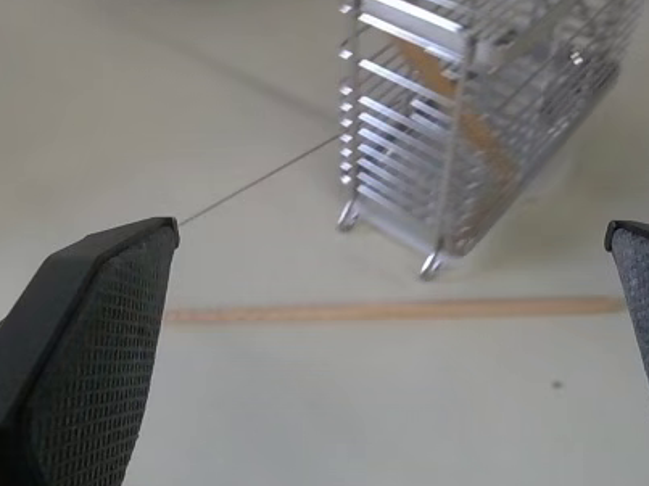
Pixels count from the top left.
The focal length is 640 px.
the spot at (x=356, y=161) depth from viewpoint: 32.3 centimeters
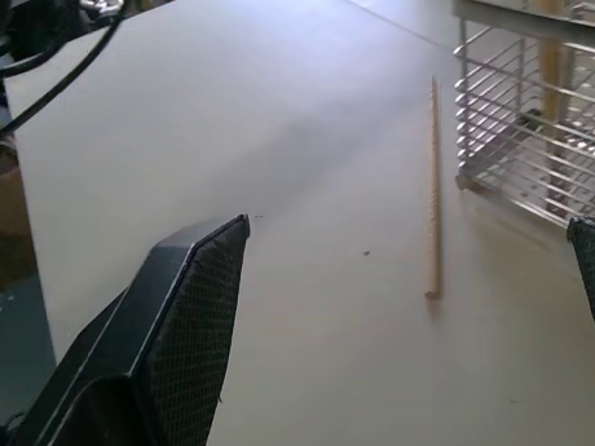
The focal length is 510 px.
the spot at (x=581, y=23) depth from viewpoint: 19.0 centimeters
